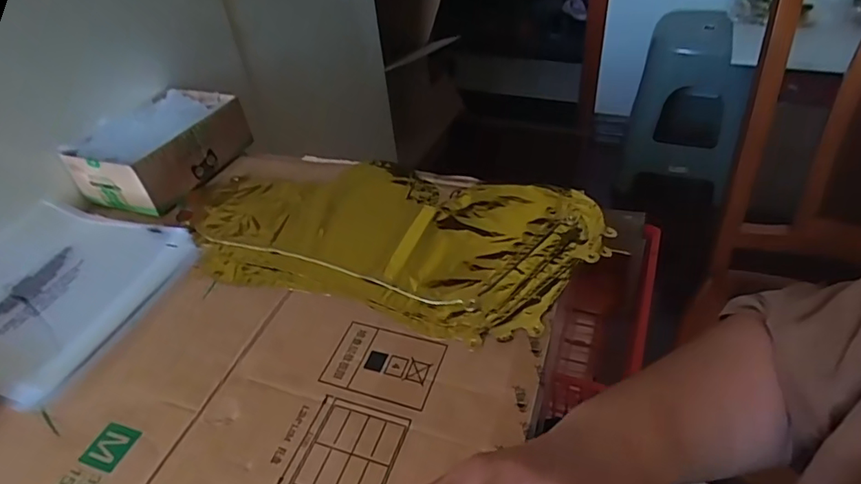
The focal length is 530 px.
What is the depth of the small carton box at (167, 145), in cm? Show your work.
Edges: (81, 193), (238, 100)
True size ~ 23.4 cm
Size in pixels = sqrt((238 - 81)**2 + (193 - 100)**2) = 182 px
Depth = focal length * true size / size in pixels = 530 * 23.4 / 182 = 68.1 cm
